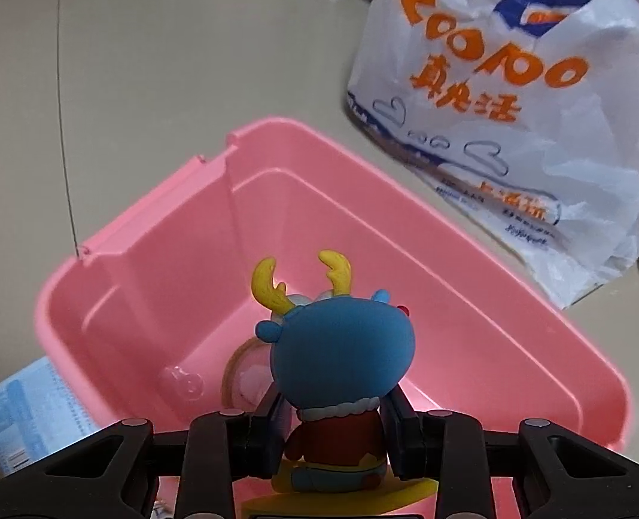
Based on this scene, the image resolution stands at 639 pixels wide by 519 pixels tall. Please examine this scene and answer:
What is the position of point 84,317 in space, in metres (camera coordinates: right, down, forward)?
(-0.122, 0.028, 0.208)

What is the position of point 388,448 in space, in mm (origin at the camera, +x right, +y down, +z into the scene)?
(17, 47, 104)

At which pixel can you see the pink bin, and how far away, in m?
(130, 283), 0.227 m

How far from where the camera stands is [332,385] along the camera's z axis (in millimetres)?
109

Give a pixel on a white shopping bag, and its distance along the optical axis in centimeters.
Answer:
(507, 110), 33.9 centimeters

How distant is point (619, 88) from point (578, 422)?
0.27 metres

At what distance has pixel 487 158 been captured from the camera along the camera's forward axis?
0.38 m

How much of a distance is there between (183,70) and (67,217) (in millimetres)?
240

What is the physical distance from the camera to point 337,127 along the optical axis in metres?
0.48

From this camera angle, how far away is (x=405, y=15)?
14.21 inches

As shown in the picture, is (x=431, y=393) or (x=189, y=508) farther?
(x=431, y=393)

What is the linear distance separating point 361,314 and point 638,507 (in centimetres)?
7.9

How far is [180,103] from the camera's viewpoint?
474mm

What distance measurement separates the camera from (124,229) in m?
0.21

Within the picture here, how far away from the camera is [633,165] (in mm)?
333

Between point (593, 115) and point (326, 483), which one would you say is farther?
point (593, 115)

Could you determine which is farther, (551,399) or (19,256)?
(19,256)

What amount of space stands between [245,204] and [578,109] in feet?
0.94

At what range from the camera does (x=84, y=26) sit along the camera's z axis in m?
0.55

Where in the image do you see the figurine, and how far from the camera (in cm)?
(343, 349), 11.0 cm
